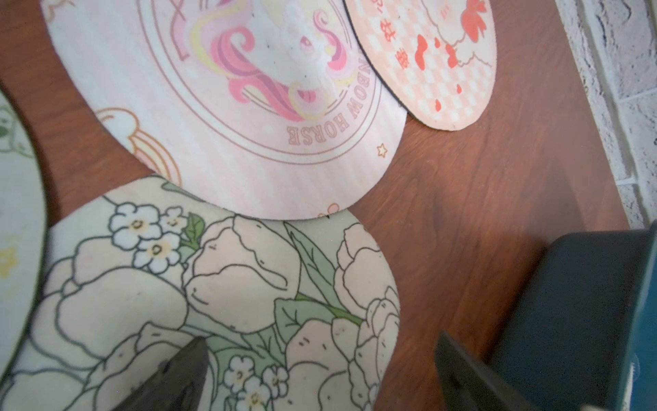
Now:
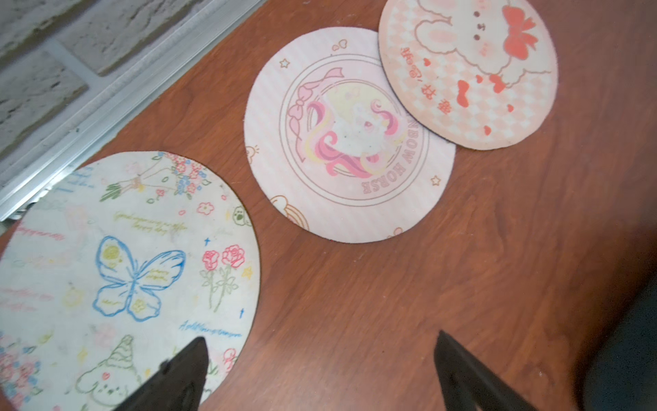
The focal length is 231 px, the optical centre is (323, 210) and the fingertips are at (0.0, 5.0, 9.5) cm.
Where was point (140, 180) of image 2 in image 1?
out of view
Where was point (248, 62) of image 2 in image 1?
out of view
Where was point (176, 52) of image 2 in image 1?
out of view
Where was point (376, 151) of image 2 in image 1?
[313, 86]
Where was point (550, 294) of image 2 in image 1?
[466, 294]
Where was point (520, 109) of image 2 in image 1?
[466, 94]
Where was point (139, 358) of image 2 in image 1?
out of view
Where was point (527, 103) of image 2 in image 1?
[472, 90]
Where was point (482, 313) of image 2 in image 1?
[411, 317]
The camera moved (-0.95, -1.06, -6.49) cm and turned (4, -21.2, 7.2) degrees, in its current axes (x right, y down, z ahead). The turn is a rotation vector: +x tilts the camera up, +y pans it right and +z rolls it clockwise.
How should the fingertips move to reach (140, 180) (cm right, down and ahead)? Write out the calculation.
Same point in image 1: out of view, so can't triangulate
Estimated depth ≈ 16.9 cm
Right of the camera = (x - centre x) · depth / focal length = (140 - 323) · 16.9 / 231 = -13.4 cm
Down from the camera = (y - centre y) · depth / focal length = (180 - 210) · 16.9 / 231 = -2.2 cm
From the fingertips = (right, down, depth) - fingertips = (-13.4, -2.2, 16.9) - (0.0, 5.0, 9.5) = (-13.4, -7.2, 7.4) cm
Between the fingers? no
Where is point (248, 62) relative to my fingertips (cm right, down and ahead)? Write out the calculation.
Same point in image 1: out of view, so can't triangulate
Estimated depth ≈ 19.2 cm
Right of the camera ≈ -6.3 cm
Down from the camera ≈ -11.6 cm
From the fingertips = (right, down, depth) - fingertips = (-6.3, -11.6, 19.2) - (0.0, 5.0, 9.5) = (-6.3, -16.6, 9.7) cm
Between the fingers? no
